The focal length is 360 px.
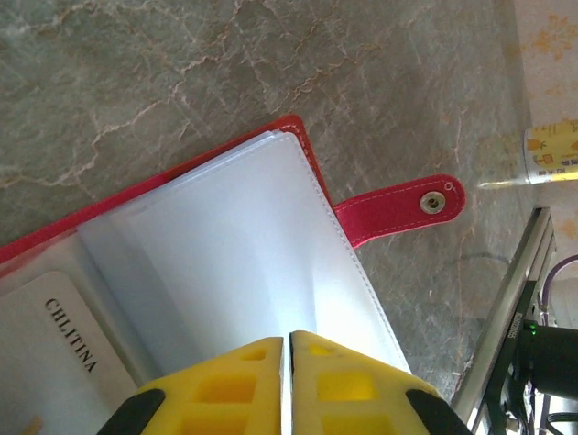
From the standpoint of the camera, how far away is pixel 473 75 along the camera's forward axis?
1.042ft

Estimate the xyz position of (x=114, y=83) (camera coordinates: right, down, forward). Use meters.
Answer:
(-0.044, -0.034, 0.090)

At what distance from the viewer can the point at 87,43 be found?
0.086m

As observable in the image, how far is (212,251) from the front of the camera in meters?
0.091

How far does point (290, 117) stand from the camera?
13.8 cm

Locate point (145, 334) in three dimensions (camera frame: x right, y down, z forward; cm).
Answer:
(-3.3, 2.7, 8.2)

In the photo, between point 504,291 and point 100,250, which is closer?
point 100,250

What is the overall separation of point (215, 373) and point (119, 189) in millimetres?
50

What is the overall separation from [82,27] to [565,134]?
0.516 meters

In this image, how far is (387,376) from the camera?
0.068m

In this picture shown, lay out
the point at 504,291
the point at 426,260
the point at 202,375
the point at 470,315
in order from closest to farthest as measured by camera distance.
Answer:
1. the point at 202,375
2. the point at 426,260
3. the point at 470,315
4. the point at 504,291

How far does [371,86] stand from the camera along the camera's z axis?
0.606ft

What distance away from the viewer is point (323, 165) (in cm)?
15.1

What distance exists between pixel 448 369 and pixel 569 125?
37.3 cm

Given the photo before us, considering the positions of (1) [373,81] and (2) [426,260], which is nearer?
(1) [373,81]

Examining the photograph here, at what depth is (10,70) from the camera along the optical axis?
0.243 feet

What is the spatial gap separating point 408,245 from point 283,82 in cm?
11.6

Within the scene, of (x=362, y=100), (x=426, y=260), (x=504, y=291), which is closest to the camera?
(x=362, y=100)

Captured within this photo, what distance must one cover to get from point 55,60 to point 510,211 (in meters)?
0.422

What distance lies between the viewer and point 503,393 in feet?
0.971

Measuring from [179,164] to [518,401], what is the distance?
36.5 centimetres

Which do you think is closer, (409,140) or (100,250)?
(100,250)

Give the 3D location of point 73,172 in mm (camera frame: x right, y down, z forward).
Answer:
(-50, -10, 82)
